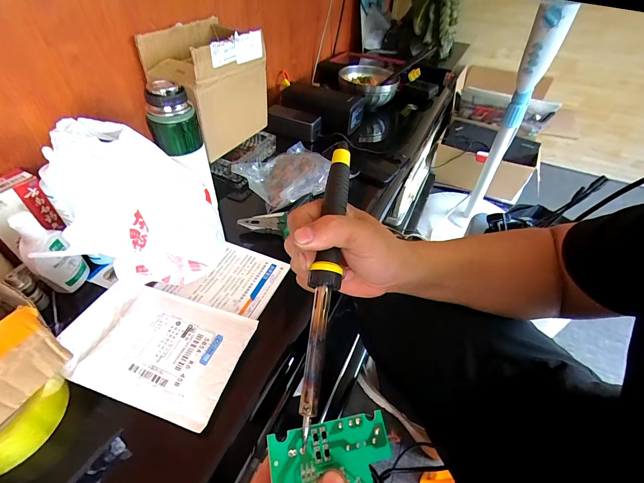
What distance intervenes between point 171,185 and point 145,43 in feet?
0.925

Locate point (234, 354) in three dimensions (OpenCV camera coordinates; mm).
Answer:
(-98, 127, 351)

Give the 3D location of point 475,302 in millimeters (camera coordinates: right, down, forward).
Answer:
(159, 63, 323)

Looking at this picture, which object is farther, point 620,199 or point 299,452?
point 620,199

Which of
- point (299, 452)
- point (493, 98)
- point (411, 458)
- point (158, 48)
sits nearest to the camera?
point (299, 452)

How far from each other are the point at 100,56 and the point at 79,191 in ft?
0.783

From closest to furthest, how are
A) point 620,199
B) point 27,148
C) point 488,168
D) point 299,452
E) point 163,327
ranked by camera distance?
point 299,452
point 163,327
point 27,148
point 488,168
point 620,199

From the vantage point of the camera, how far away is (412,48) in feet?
3.376

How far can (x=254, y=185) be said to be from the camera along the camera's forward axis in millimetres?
555

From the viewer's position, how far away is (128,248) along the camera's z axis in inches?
14.09

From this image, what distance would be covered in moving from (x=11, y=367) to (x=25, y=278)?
0.545 feet

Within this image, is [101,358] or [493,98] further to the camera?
[493,98]

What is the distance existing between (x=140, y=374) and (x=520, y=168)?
125.1cm

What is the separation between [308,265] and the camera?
0.233 m

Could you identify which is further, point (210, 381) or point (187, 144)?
point (187, 144)

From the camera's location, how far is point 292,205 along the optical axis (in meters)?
0.547

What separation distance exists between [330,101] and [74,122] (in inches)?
18.95

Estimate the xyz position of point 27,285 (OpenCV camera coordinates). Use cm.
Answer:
(-35.7, 5.3, 37.9)

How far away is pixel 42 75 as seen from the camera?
0.409 metres

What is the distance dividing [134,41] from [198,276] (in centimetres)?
39.3

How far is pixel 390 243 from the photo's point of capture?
0.252 meters

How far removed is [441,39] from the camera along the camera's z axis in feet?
3.265

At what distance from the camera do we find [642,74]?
1183 millimetres
